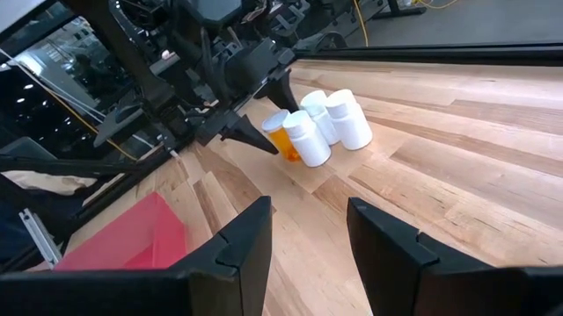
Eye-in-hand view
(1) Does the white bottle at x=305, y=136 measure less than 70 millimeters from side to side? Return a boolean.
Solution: true
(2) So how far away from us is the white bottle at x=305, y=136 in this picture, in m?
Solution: 0.361 meters
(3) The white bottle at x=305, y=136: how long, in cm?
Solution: 7.8 centimeters
